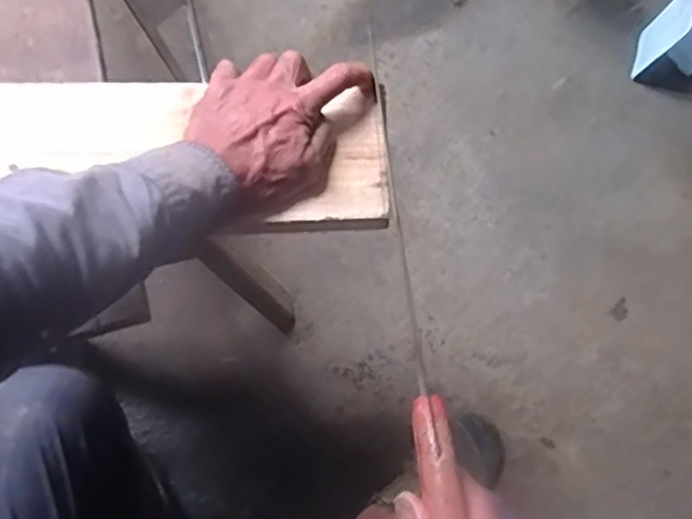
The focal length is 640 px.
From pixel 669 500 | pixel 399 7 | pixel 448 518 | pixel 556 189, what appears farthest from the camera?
pixel 399 7

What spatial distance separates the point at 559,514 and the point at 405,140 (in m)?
0.61

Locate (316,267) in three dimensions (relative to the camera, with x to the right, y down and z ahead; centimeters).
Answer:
(-4.6, 1.2, 98.2)

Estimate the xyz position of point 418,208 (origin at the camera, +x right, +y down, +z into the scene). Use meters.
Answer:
(0.115, -0.080, 1.010)

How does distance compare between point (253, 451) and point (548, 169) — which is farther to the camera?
point (548, 169)

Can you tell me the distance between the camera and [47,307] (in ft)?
1.03

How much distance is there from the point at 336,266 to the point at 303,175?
50.9 centimetres

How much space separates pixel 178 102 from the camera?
0.52m

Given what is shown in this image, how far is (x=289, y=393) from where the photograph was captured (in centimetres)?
91.9

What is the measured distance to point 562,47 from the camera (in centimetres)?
107.7

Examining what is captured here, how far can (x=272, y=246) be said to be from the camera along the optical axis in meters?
0.97

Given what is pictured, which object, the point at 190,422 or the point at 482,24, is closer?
the point at 190,422

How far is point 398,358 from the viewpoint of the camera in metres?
0.93

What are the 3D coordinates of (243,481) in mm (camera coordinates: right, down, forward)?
(-141, 307, 880)

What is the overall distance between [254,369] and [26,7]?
55.6 cm

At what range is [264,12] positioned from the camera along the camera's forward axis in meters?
1.12

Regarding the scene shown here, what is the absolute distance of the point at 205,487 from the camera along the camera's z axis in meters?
0.88

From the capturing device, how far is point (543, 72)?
3.497ft

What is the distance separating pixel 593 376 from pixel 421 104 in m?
0.51

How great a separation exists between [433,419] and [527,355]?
2.132 feet

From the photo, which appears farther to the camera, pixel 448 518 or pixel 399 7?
pixel 399 7

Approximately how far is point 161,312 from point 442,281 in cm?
42.3

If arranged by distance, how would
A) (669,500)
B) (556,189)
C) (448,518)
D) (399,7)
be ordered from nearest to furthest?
(448,518) < (669,500) < (556,189) < (399,7)
